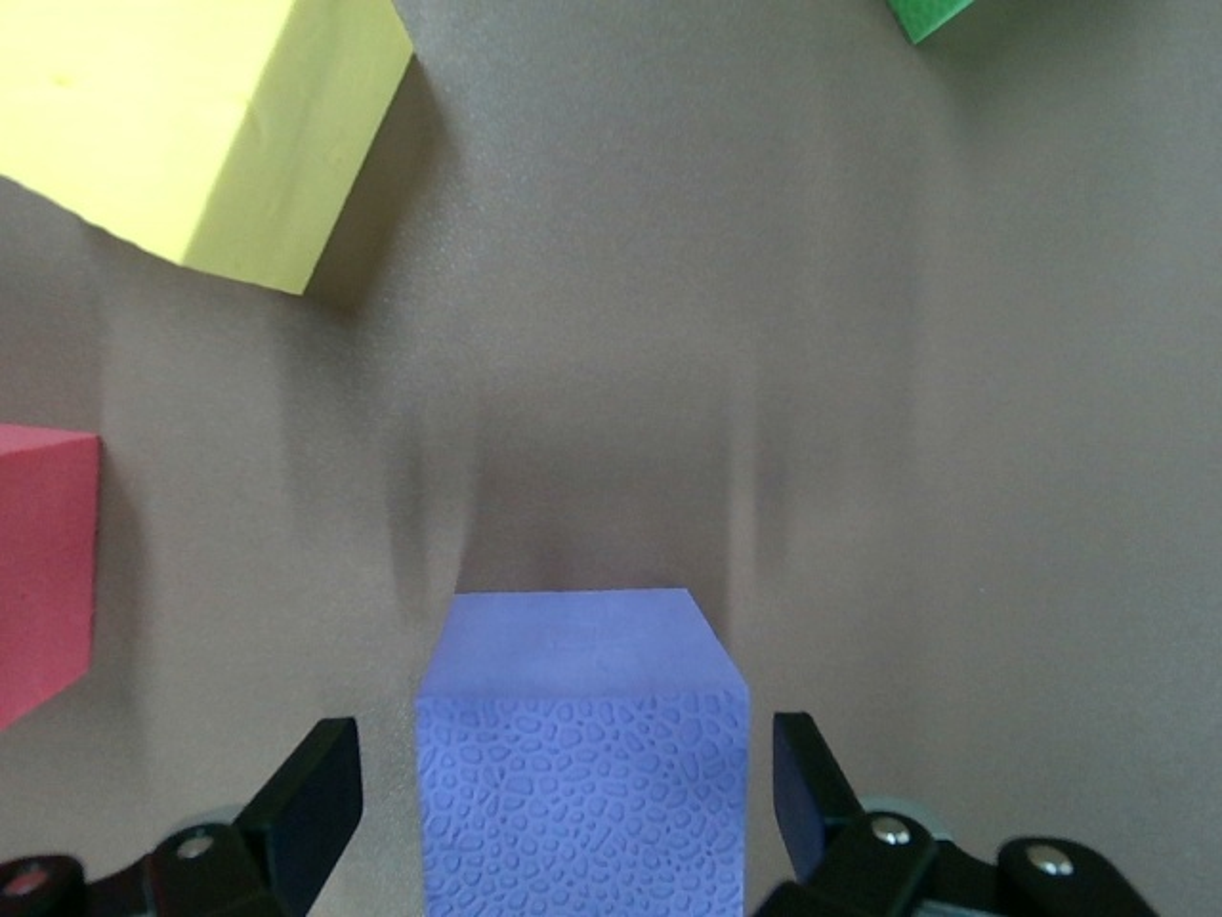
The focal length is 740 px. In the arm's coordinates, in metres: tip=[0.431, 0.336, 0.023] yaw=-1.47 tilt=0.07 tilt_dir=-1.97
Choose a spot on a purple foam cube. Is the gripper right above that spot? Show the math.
Purple foam cube: at (583, 757)
Where the gripper would land: (566, 730)
Gap right in the image ~ 0.003 m
Gap up in the image ~ 0.012 m (as if seen from straight overhead; perspective puts the point's pixel below the landing spot)
Image right, in the arm's axes = (cos(yaw), sin(yaw)) = (cos(-1.47), sin(-1.47)) = (0.101, -0.995)
Image up, in the arm's axes = (-sin(yaw), cos(yaw)) = (0.995, 0.101)
Move = gap right * image right + gap up * image up = 0.003 * (0.101, -0.995) + 0.012 * (0.995, 0.101) = (0.012, -0.002) m
New position = tip + move = (0.431, 0.336) + (0.012, -0.002) = (0.443, 0.334) m
Length of the move = sqrt(0.012**2 + (-0.002)**2) = 0.012 m
Lined up (within 0.02 m)? 0.012 < 0.02, so yes
